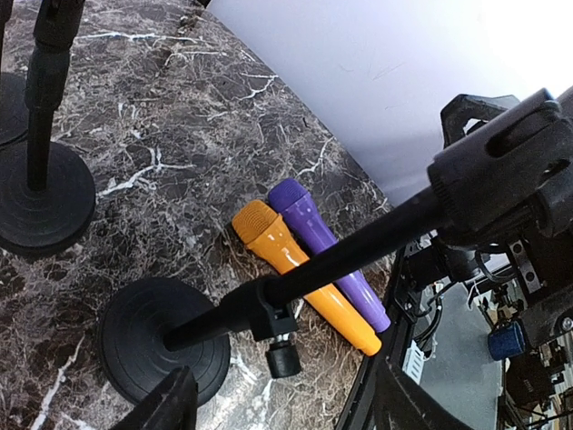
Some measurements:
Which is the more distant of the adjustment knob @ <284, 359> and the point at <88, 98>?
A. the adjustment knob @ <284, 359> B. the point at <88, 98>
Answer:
B
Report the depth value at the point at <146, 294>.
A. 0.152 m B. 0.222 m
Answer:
B
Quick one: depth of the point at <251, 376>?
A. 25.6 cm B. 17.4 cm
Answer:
A
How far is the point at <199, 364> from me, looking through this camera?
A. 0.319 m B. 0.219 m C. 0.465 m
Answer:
B
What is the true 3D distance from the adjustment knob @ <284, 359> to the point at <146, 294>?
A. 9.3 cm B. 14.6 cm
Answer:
B
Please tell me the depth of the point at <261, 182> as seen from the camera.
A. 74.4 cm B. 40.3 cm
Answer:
B
